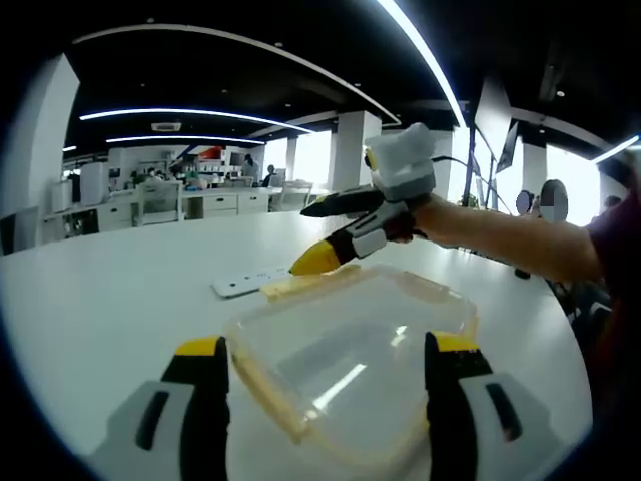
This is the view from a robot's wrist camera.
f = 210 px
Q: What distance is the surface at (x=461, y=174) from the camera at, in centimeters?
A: The surface at (x=461, y=174) sits about 408 centimeters away.
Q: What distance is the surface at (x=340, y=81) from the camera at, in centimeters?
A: The surface at (x=340, y=81) sits about 283 centimeters away.
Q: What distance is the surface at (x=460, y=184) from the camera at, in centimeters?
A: The surface at (x=460, y=184) sits about 415 centimeters away.
